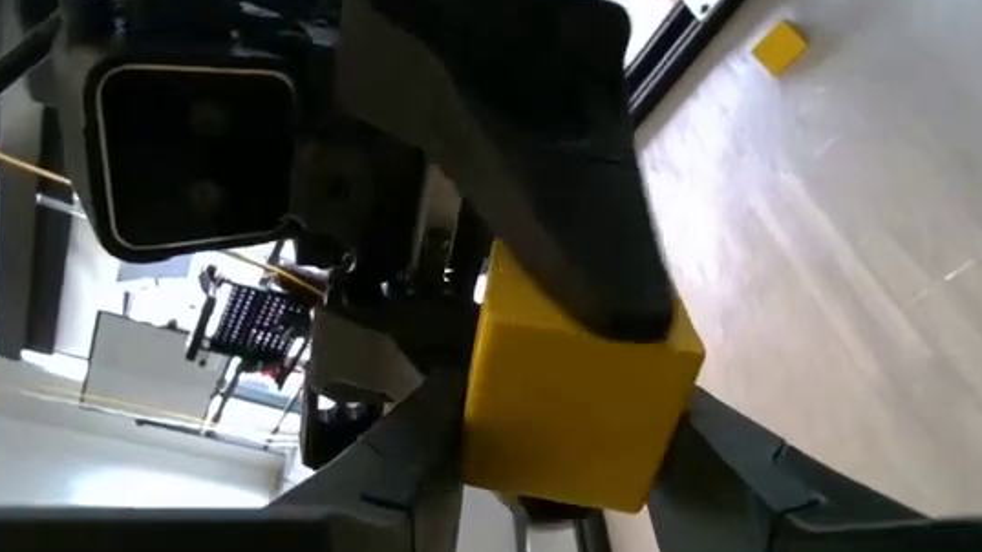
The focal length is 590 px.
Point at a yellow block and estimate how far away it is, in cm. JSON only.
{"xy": [576, 395], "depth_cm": 8.3}
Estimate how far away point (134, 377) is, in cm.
373.8
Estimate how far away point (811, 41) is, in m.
0.437
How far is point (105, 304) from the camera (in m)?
3.697
